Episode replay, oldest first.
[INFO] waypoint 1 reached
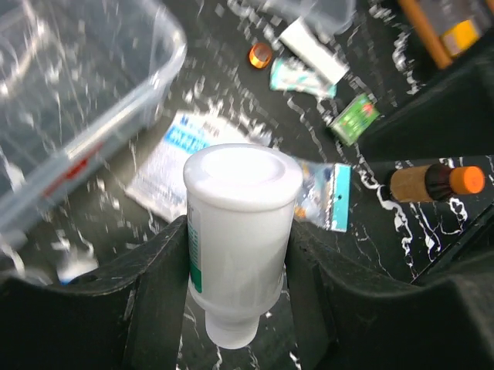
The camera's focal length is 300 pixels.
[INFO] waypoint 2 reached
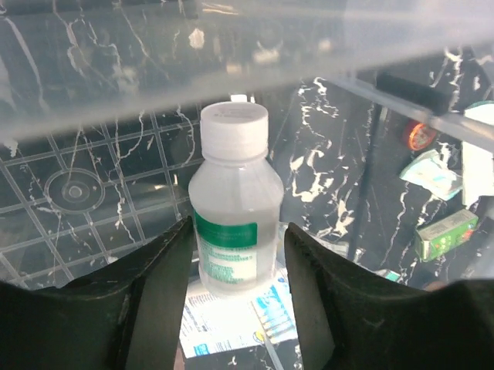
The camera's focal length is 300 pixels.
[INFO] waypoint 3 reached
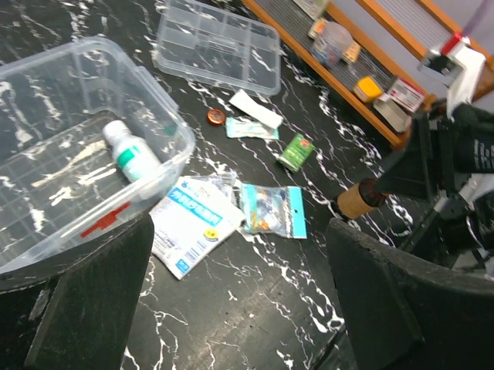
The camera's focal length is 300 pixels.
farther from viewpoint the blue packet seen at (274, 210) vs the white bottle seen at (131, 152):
blue packet
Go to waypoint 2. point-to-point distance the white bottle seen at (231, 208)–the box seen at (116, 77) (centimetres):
7.4
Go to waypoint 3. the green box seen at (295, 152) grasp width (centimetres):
3.6
